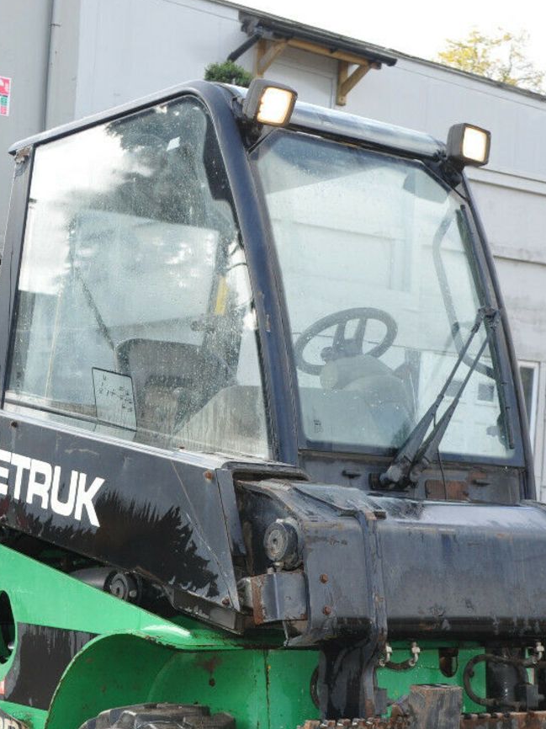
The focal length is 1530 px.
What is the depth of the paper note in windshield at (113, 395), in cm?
434.8
